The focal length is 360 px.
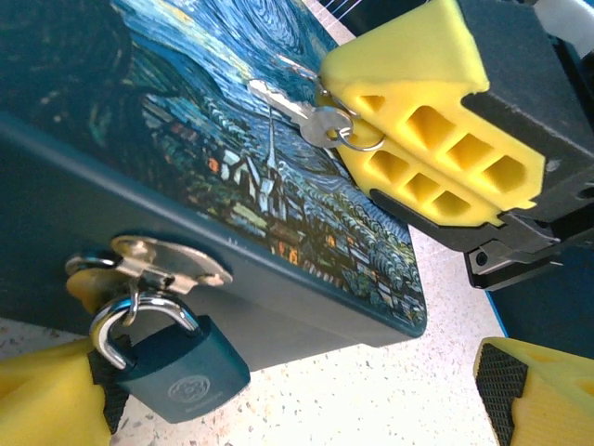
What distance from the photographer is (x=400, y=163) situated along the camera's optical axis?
0.342ft

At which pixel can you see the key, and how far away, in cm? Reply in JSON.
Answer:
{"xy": [289, 106], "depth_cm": 9.2}

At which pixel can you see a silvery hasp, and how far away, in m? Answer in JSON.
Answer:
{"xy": [162, 265], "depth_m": 0.064}

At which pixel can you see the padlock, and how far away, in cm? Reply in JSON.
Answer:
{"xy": [181, 373], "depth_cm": 7.7}

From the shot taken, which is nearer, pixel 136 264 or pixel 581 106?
pixel 136 264

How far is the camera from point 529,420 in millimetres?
73

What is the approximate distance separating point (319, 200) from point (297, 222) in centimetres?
1.5

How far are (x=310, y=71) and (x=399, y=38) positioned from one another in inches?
1.29

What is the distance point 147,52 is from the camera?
64 millimetres

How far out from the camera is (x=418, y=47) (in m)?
0.085

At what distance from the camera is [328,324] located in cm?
9.3

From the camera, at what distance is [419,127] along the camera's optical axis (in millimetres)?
94

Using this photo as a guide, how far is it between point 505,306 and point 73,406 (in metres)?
0.635

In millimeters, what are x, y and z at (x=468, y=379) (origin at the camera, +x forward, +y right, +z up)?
(334, 160, -146)

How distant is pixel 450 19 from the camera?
0.085 m

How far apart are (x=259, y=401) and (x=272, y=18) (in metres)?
0.141

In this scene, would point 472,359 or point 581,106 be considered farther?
point 472,359

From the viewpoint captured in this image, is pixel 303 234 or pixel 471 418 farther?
pixel 471 418

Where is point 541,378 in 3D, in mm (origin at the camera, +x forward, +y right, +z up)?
(69, 47, -30)

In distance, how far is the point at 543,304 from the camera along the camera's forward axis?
543mm

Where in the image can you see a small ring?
[361,138]
